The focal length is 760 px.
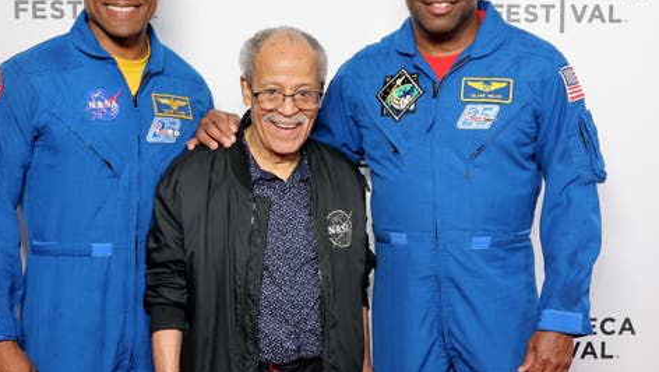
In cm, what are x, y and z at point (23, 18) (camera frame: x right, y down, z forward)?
(-99, -54, 242)

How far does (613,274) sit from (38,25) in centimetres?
209

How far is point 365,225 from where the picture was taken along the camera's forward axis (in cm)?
172

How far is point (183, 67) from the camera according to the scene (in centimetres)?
206

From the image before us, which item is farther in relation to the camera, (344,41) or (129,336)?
(344,41)

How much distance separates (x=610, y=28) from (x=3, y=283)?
202 cm

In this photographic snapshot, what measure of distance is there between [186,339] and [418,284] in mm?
590

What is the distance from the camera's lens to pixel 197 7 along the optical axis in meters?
2.48

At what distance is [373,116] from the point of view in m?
1.96

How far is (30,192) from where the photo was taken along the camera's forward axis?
71.9 inches

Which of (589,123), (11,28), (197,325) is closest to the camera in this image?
(197,325)

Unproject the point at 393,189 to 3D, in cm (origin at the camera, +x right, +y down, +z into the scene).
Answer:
(16, 1, 191)

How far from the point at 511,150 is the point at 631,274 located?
3.37 ft

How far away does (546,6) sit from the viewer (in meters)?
2.53

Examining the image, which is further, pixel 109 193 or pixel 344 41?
pixel 344 41

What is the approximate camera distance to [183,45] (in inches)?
98.0

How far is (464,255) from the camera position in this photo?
1.84 m

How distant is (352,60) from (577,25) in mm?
893

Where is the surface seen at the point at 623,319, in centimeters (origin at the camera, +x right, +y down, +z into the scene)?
(101, 46, 264)

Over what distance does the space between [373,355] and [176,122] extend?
2.62ft

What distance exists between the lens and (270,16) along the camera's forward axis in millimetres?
2502

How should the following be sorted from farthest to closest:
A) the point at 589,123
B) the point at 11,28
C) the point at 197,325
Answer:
the point at 11,28 → the point at 589,123 → the point at 197,325
